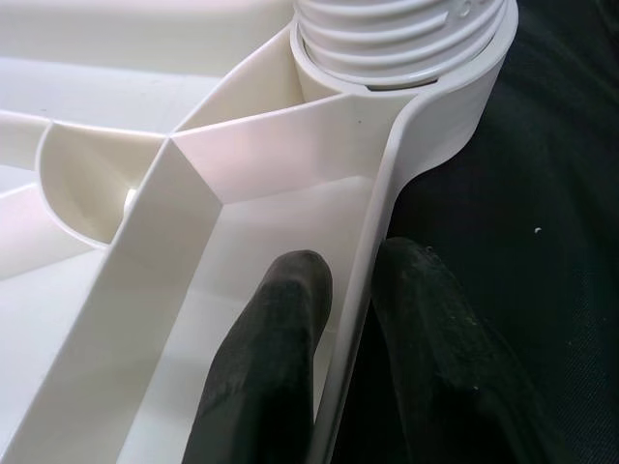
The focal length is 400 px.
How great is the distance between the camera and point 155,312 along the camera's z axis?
0.120 meters

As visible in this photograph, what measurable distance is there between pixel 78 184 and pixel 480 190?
0.134 m

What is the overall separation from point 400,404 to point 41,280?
0.143m

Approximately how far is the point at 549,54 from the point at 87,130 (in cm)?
16.6

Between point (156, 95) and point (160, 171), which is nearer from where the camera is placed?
point (160, 171)

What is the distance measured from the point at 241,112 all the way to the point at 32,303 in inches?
4.17

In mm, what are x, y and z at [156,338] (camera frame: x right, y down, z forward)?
(-49, 33, 122)

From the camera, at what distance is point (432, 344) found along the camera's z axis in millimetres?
61

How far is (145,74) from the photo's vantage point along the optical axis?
0.627 feet

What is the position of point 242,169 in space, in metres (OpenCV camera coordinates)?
(-0.023, -0.021, 0.130)

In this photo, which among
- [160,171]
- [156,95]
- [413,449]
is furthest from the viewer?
[156,95]

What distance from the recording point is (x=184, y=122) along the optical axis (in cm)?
11.6

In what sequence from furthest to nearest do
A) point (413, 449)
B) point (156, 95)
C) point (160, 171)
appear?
1. point (156, 95)
2. point (160, 171)
3. point (413, 449)

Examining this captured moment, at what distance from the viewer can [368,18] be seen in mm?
89

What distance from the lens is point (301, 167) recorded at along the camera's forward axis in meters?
0.132

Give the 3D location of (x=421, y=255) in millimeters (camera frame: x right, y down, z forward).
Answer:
(23, 5, 82)

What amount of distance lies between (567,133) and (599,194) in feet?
0.079

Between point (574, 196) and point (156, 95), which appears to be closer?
point (574, 196)

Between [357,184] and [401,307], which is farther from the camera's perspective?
[357,184]

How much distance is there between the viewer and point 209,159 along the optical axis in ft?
0.410

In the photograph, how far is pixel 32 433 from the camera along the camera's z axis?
0.090 metres

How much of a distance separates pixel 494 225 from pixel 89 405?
125mm

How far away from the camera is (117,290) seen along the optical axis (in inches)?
4.10
